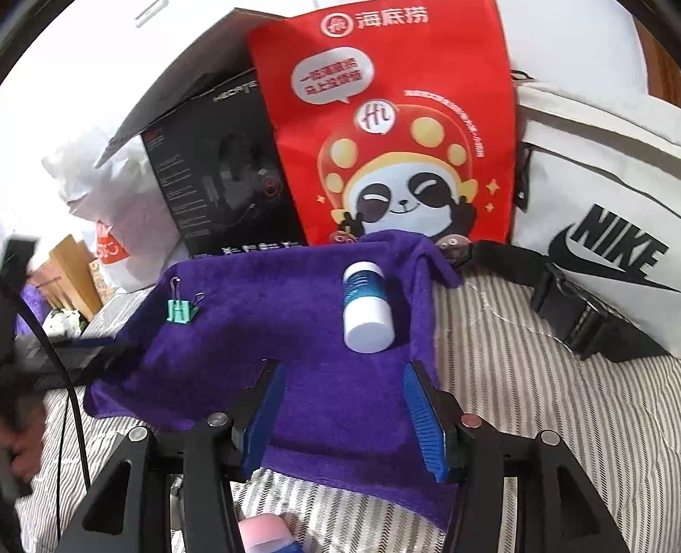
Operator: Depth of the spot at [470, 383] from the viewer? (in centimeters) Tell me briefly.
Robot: Approximately 17.1 cm.
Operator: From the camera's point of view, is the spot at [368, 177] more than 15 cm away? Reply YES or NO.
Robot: YES.
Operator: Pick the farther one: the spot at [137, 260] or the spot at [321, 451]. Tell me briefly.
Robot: the spot at [137, 260]
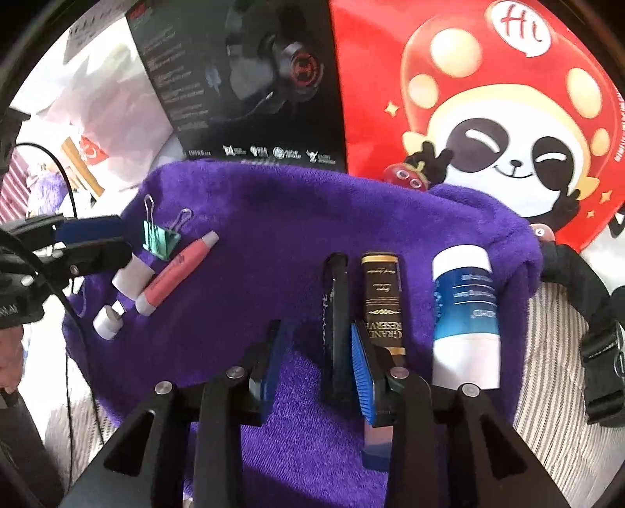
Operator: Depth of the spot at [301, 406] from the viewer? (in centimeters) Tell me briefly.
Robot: Approximately 11.4 cm.
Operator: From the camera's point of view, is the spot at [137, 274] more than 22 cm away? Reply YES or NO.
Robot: NO.
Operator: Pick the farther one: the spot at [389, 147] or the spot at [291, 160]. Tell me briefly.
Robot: the spot at [291, 160]
